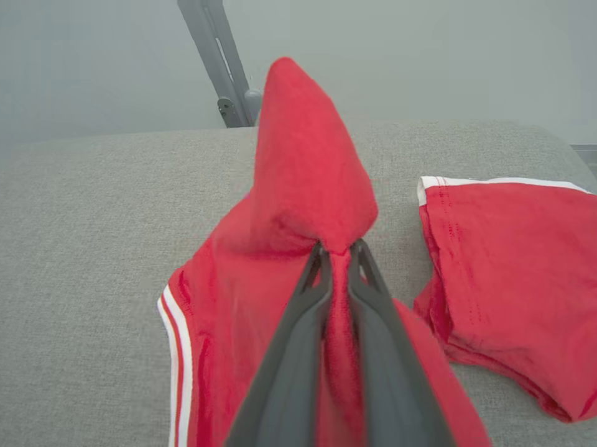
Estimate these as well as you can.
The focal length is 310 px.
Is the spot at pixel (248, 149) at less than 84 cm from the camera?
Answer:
yes
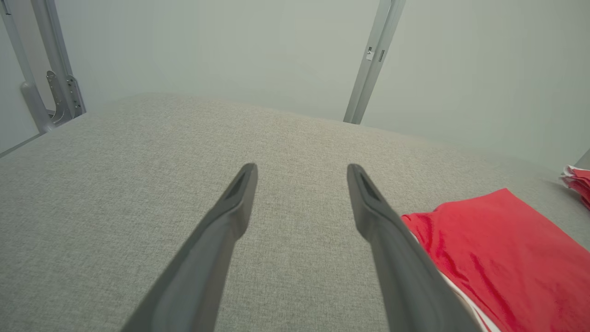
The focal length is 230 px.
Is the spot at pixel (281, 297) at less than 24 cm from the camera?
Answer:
yes
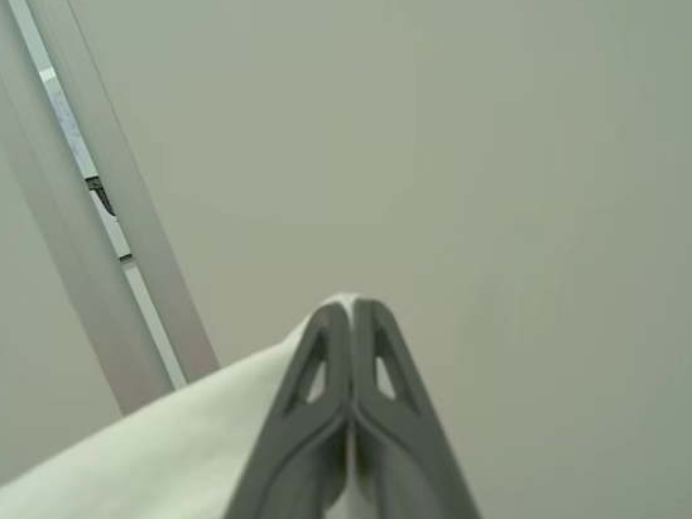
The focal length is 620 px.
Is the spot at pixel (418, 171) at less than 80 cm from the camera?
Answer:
yes
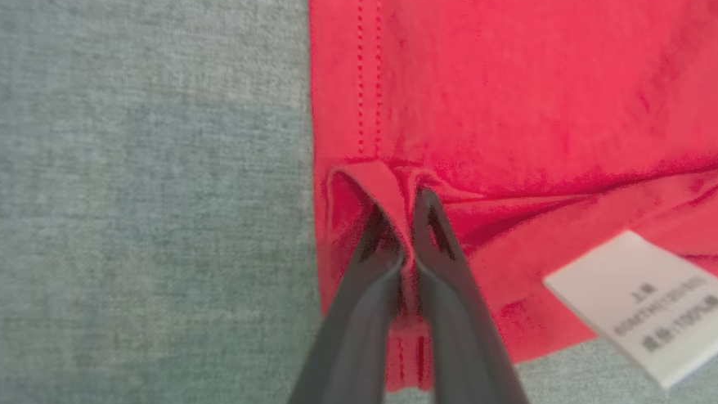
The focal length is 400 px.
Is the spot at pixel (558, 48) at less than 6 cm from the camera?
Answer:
no
